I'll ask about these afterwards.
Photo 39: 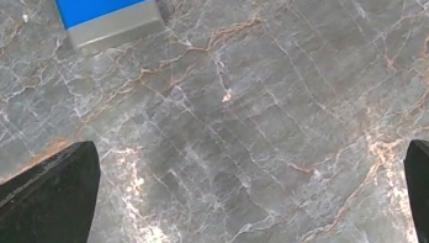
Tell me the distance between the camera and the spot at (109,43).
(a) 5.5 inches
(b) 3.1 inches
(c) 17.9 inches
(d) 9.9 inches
d

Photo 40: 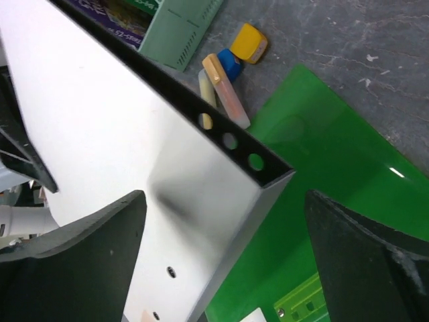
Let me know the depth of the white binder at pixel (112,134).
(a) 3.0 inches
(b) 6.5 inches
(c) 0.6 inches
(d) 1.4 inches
b

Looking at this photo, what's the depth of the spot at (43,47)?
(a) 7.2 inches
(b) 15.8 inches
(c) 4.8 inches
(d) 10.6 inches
a

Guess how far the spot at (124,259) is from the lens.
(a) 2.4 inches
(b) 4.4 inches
b

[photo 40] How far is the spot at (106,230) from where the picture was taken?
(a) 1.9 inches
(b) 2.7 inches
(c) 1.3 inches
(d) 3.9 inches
d

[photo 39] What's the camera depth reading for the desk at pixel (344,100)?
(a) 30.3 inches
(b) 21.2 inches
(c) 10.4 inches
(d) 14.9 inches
c

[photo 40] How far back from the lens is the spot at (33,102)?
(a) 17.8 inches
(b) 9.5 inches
b

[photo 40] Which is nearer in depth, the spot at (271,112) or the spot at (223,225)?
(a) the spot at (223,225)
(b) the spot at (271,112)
a

